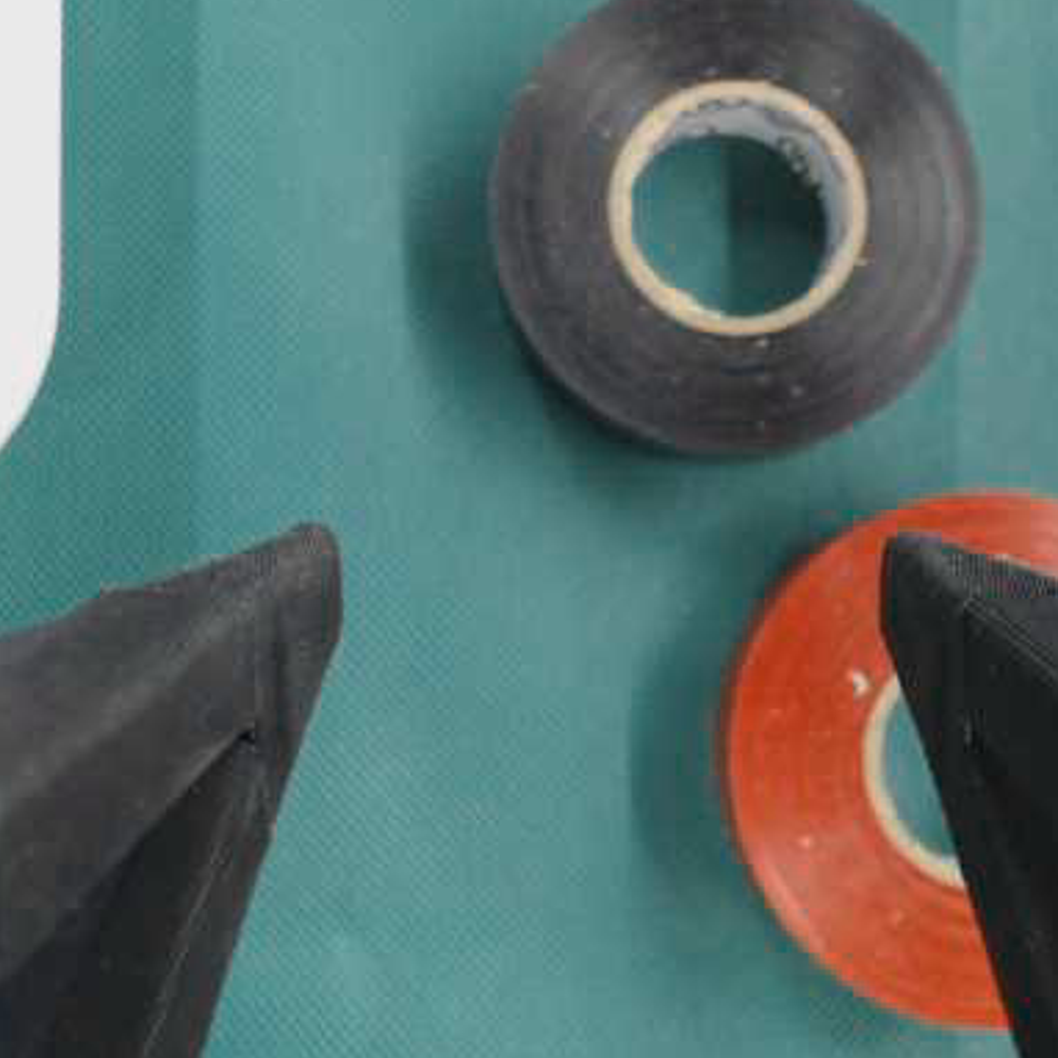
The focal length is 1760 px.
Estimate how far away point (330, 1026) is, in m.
0.254
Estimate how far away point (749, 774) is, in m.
0.243
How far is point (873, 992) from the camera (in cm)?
24.0
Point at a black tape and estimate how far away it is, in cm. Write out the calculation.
Location: (688, 386)
Opposite edges: (494, 211), (976, 211)
Apparent size = 976 − 494 = 482 px
Physical size ≈ 6.8 cm
Distance = focal length × physical size / apparent size = 1760 × 6.8 / 482 = 24.8 cm
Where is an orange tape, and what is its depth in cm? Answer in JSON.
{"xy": [859, 895], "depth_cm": 24.2}
